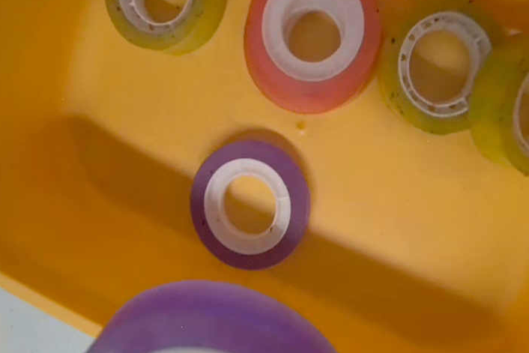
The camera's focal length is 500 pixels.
The physical width of the purple tape roll @ (x=246, y=160) comes out to five centimetres.
